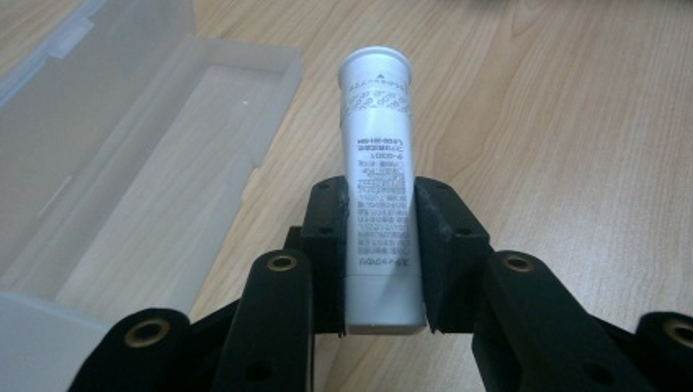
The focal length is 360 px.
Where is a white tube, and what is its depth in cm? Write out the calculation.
Pixel: (380, 188)
Edge pixels: (349, 190), (414, 189)
Apparent size = √((414 − 349)² + (190 − 189)²) = 65 px
Real size ≈ 1.8 cm
Depth = focal length × real size / apparent size = 360 × 1.8 / 65 = 10.0 cm
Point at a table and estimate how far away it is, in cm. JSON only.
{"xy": [572, 123], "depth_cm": 19.4}
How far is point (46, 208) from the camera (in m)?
0.157
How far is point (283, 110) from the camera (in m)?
0.213
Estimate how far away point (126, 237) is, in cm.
18.2
